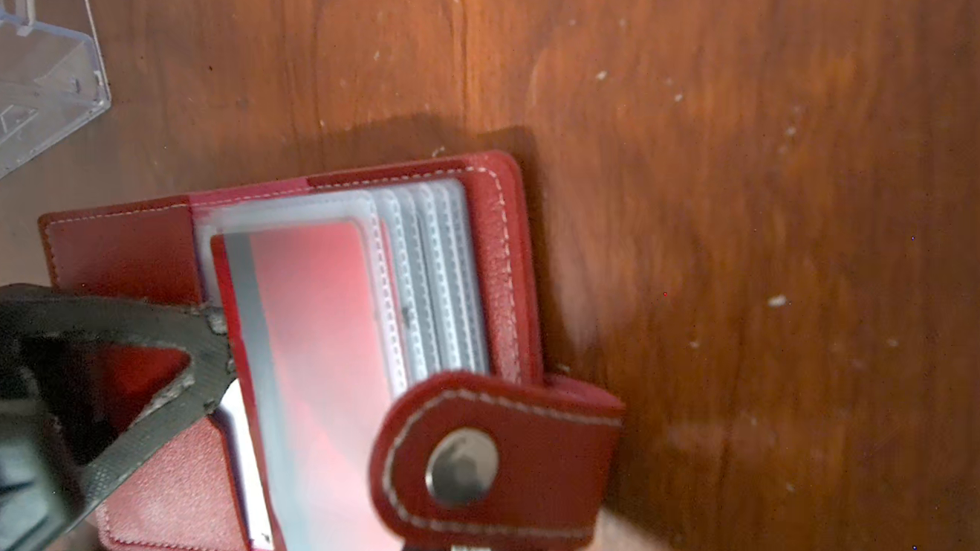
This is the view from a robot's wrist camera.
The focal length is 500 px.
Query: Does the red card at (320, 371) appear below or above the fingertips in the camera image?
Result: The red card at (320, 371) appears above the fingertips in the camera image.
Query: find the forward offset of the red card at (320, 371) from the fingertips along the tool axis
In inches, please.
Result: Around 0.8 inches to go.
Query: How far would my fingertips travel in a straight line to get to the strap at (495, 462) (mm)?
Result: The gap is 29 millimeters.
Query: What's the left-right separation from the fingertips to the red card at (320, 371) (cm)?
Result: From here, 3.1 centimeters left.
